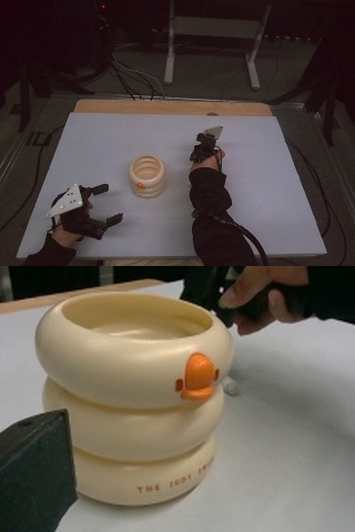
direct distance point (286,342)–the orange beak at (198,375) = 14 inches.
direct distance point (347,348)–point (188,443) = 15 inches.
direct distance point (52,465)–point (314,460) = 9 inches.
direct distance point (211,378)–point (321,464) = 6 inches.
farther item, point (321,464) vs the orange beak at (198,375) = Point (321,464).
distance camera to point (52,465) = 3 inches.
